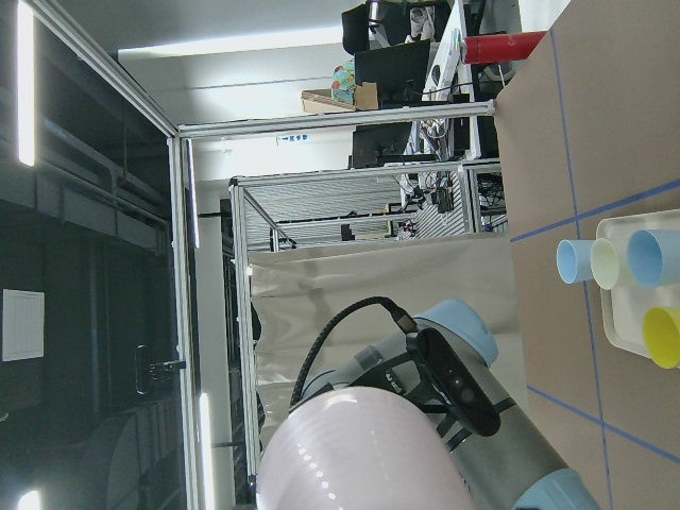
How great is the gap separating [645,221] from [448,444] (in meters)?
0.557

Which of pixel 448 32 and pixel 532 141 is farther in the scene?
pixel 448 32

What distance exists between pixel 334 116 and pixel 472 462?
114.8 centimetres

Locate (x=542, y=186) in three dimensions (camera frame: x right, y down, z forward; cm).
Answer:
(45.8, -15.2, 111.9)

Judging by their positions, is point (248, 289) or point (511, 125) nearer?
point (511, 125)

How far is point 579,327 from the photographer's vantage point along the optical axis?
99.2cm

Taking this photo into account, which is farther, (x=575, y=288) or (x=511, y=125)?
(x=511, y=125)

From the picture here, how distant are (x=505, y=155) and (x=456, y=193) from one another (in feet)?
2.479

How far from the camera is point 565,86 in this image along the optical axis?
37.96 inches

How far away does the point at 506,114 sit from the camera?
1.304 meters

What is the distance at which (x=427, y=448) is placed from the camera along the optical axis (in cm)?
23.8

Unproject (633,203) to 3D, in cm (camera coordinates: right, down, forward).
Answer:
(46.4, -7.9, 77.8)

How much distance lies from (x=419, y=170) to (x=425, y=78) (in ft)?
1.487

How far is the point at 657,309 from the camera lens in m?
0.602

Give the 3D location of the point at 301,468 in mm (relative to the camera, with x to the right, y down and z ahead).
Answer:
(-18, 97, 223)

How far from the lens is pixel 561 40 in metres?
0.968

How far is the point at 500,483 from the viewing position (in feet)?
1.203

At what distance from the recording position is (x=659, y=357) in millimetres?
611

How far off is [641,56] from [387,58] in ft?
4.835

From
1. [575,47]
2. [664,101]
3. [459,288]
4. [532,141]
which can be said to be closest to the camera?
[664,101]

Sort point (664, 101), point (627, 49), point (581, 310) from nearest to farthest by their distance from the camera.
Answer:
point (664, 101)
point (627, 49)
point (581, 310)

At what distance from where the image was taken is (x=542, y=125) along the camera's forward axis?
1.091 m

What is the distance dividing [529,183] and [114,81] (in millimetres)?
955
